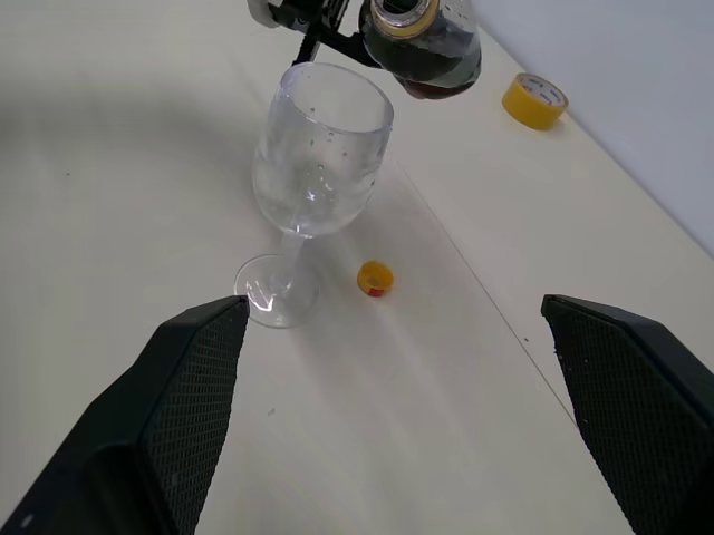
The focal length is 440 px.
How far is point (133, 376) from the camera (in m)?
0.07
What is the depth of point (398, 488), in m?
0.28
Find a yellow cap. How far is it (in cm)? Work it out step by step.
Pixel: (375, 278)
Edge pixels: (359, 271), (391, 287)
Span in pixels = √((391 - 359)² + (287 - 271)²) = 36 px
Actual span ≈ 3.0 cm
Depth = focal length · actual span / span in pixels = 440 · 3.0 / 36 = 36.7 cm
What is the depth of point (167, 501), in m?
0.06
